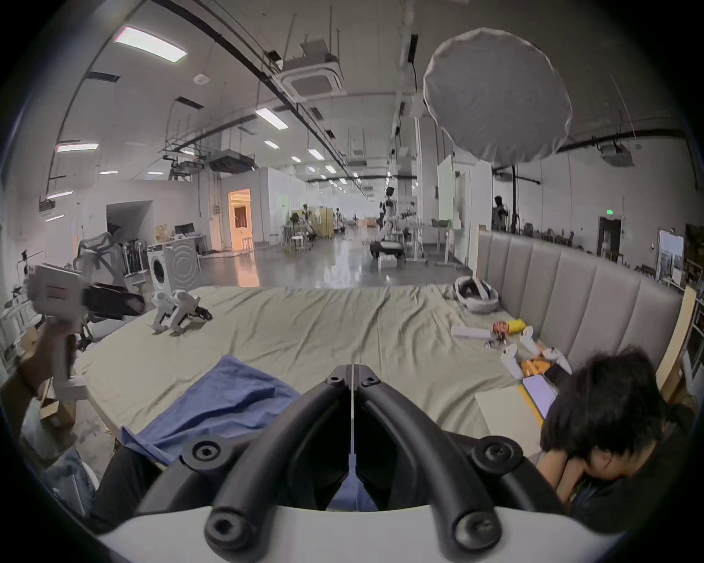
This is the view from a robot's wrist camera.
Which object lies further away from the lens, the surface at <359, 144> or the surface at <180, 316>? I'd go with the surface at <359, 144>.
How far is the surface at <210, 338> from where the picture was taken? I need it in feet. It's 2.2 feet away.
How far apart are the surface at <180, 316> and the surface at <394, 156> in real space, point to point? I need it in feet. Estimated: 27.3 feet.
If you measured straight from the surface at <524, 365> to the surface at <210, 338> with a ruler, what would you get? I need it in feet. Straight line: 3.6 feet.
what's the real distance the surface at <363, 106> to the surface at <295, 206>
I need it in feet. About 15.2 feet.
